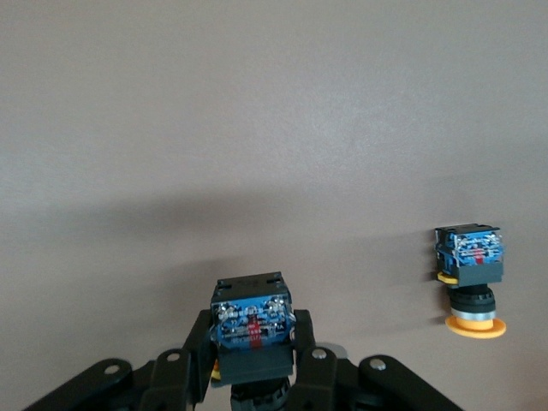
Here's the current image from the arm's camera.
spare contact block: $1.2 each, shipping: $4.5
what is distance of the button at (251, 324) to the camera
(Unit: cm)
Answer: 14.1 cm
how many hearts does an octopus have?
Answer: three
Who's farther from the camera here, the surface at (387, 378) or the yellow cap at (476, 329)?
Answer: the yellow cap at (476, 329)
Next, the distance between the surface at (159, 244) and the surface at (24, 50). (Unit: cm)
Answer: 16.6 cm
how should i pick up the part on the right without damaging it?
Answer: grip it gently by the sides of its boxy body and don't squeeze the small lever.
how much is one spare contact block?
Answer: $1.2
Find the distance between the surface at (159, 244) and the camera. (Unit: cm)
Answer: 24.9 cm
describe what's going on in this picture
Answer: a black gripper reaches in from the bottom with a boxy blue and black part between its fingers. a similar part with a round yellow end sits off to the right. everything else is a plain grey surface with soft shadows.
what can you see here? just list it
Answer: black gripper fingers, two boxy blue and black parts, a plain grey surface
